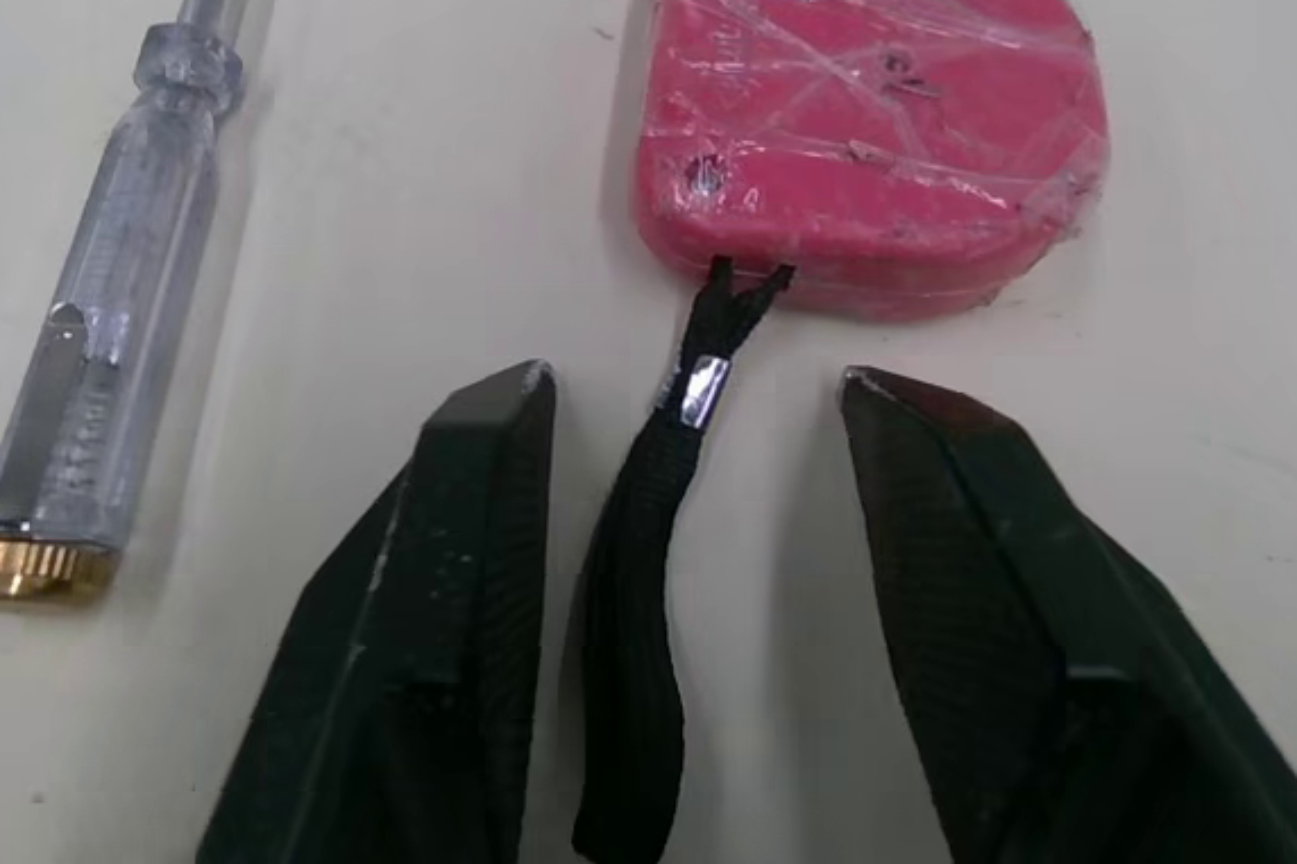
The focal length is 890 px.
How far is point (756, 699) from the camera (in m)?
0.091
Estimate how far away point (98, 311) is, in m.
0.093
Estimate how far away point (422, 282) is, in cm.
11.0
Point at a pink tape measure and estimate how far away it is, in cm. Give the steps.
Position in the image: (871, 114)
Edge pixels: (649, 69), (1105, 157)
Apparent size = sqrt((1105 - 649)^2 + (157 - 69)^2) = 464 px
Physical size ≈ 5.7 cm
Distance = focal length * physical size / apparent size = 890 * 5.7 / 464 = 10.9 cm
